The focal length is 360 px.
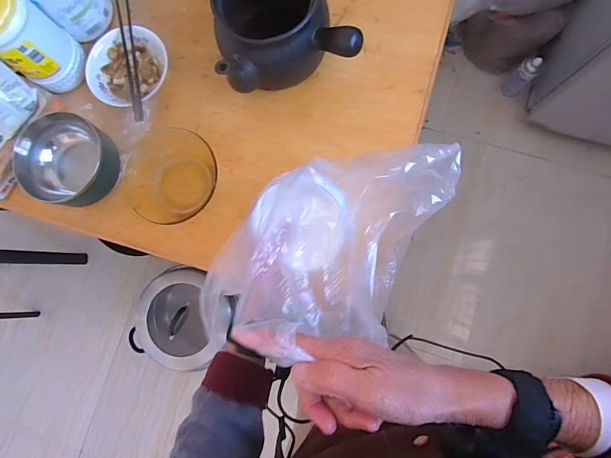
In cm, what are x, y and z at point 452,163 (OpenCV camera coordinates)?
(15.5, -7.0, 38.8)

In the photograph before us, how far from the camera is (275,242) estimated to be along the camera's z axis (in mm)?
345

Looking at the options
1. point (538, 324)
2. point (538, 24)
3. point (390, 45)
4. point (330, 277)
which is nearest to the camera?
point (330, 277)

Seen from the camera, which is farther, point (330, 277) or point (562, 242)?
point (562, 242)

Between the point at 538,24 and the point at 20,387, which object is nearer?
the point at 538,24

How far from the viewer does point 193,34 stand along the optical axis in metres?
0.707

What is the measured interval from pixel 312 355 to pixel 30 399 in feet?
5.560

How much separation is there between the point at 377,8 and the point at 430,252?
0.873 m

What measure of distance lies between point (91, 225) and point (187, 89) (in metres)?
0.323

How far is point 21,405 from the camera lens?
54.51 inches

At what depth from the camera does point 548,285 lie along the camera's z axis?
1386 millimetres

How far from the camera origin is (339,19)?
68.5 cm

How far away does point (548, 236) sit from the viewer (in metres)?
1.418

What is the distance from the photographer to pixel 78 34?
2.219 feet

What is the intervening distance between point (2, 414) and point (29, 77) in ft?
4.812

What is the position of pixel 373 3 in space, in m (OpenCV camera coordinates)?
(0.127, -0.427, 0.687)

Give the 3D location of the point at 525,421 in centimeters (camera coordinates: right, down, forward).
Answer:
(15.1, 13.2, 25.4)

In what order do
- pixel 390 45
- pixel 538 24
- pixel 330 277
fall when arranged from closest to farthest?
pixel 330 277
pixel 390 45
pixel 538 24

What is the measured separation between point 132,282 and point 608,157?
6.169 ft

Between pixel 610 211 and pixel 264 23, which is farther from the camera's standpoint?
pixel 610 211

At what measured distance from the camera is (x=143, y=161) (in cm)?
66.9

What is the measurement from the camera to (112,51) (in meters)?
0.668

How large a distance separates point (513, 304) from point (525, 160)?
53.5 cm
